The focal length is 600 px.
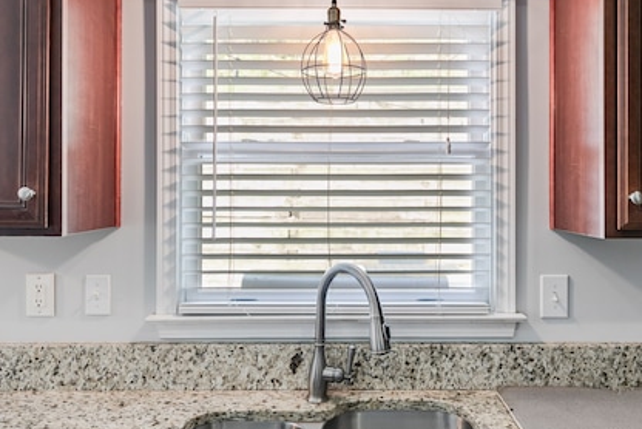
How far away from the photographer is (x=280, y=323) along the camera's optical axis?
1.64 m

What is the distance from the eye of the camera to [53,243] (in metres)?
1.65

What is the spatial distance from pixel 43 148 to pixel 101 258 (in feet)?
1.39

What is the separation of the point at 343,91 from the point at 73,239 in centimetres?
84

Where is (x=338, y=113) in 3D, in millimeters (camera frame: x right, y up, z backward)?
(51, 285, -1666)

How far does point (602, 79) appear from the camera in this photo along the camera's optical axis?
1298mm

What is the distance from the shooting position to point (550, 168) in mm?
1611

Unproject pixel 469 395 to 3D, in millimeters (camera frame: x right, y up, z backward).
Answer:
(389, -471, -1557)

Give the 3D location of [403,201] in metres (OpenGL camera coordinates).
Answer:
(0.23, 0.04, -1.68)

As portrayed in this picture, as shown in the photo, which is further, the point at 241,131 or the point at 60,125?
the point at 241,131

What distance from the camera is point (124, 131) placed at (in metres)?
1.65

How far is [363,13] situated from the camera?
64.4 inches

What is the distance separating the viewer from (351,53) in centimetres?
165

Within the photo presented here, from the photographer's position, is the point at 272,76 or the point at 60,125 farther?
the point at 272,76

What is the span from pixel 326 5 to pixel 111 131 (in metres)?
0.67

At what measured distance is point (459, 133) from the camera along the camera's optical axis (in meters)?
1.66

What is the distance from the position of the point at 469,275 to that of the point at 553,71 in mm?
609

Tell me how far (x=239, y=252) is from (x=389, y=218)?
1.41 feet

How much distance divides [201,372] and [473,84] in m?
1.09

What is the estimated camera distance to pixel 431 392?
1.59 metres
